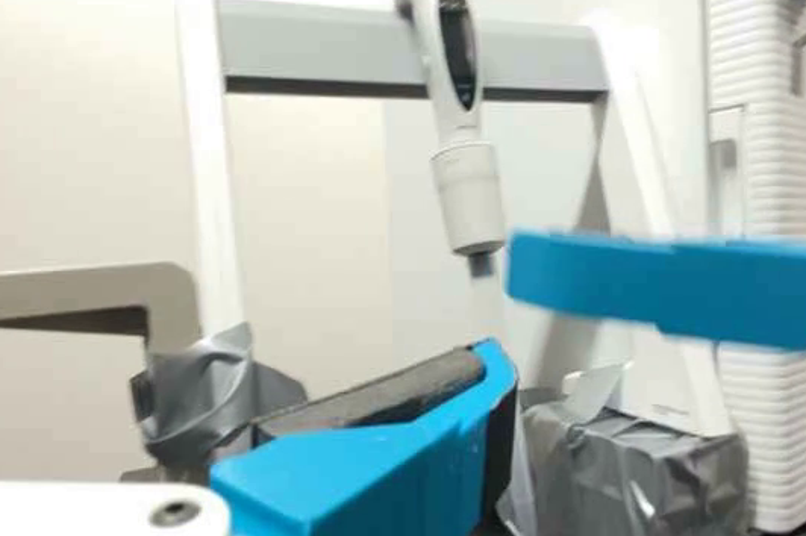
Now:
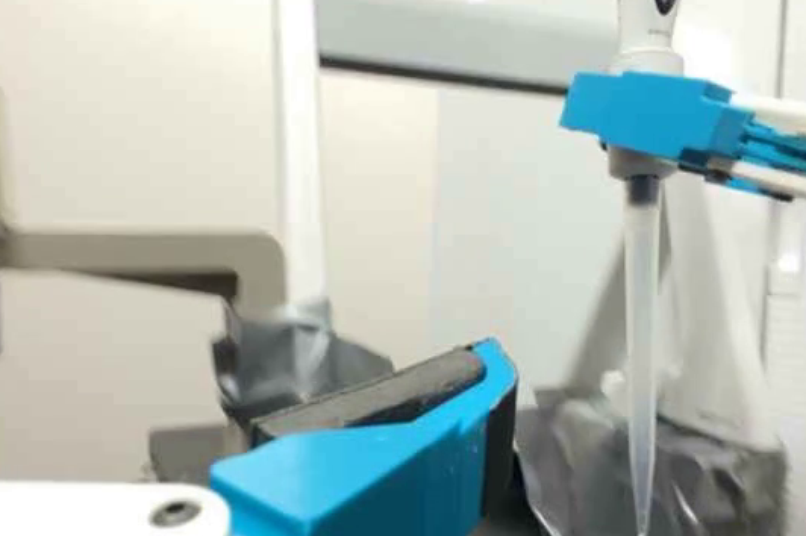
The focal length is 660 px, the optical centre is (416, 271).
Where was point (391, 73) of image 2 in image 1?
[305, 87]
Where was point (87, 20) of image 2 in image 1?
[26, 58]
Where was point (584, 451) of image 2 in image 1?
[544, 454]
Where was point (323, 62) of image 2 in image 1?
[230, 83]
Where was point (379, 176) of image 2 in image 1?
[341, 189]
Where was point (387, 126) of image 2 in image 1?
[344, 138]
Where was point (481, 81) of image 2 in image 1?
[400, 88]
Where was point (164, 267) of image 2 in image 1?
[66, 308]
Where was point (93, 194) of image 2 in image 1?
[47, 233]
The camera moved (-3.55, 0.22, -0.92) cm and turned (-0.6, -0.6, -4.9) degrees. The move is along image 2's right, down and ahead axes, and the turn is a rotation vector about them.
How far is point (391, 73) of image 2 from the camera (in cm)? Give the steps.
Match in image 1: (305, 87)
Lens distortion: small
Without the rotation = (305, 87) rotated by (0.6, 0.6, 4.9) degrees = (328, 71)
Disparity in x = 328 - 391 = -63 px
Pixels from centre = 328 - 416 = -88 px
Depth = (focal length * move right - pixels from centre * move ahead) / disparity = (660 * (-3.55) - (-88) * (-0.92)) / (-63) = (-2343 - 80.96) / (-63) = -2423.96 / (-63) = 38.5 cm
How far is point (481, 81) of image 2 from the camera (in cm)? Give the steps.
Match in image 1: (400, 88)
Lens distortion: small
Without the rotation = (400, 88) rotated by (0.6, 0.6, 4.9) degrees = (423, 80)
Disparity in x = 423 - 481 = -58 px
Pixels from centre = 423 - 416 = 7 px
Depth = (focal length * move right - pixels from centre * move ahead) / disparity = (660 * (-3.55) - 7 * (-0.92)) / (-58) = (-2343 - (-6.44)) / (-58) = -2336.56 / (-58) = 40.3 cm
